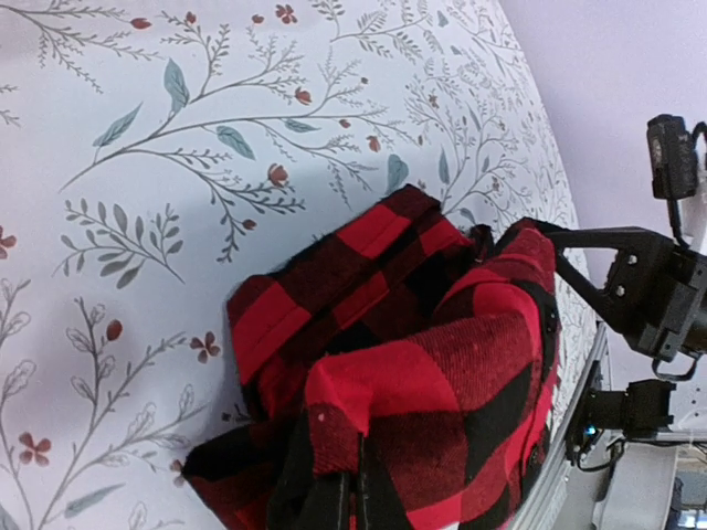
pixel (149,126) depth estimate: 137 mm.
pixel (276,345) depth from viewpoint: 146 mm.
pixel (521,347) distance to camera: 113 mm.
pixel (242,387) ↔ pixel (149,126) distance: 117 mm.
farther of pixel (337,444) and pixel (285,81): Pixel (285,81).
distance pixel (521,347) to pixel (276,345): 92 mm.
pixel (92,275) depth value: 117 mm.
